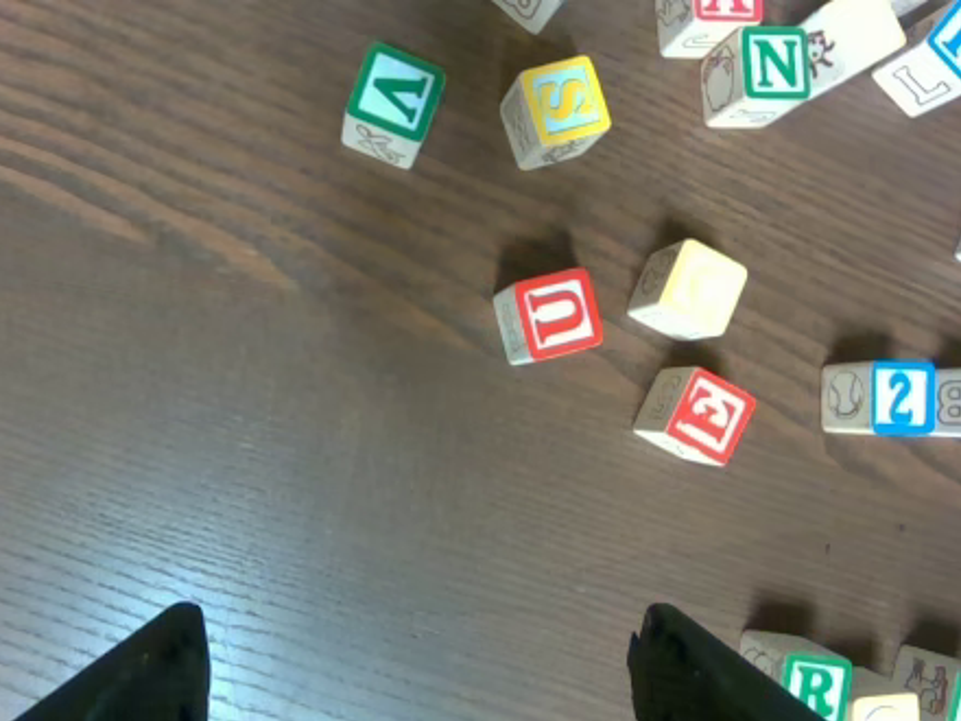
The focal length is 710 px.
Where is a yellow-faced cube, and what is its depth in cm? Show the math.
Location: (689, 287)
Endpoints: (644, 269), (732, 313)
Size in the image = sqrt((732 - 644)^2 + (313 - 269)^2) = 98 px
Actual size ≈ 3.9 cm
Distance = focal length * actual size / size in the image = 710 * 3.9 / 98 = 28.3 cm
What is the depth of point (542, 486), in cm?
29.7
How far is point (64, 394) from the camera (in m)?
0.270
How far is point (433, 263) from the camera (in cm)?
29.2
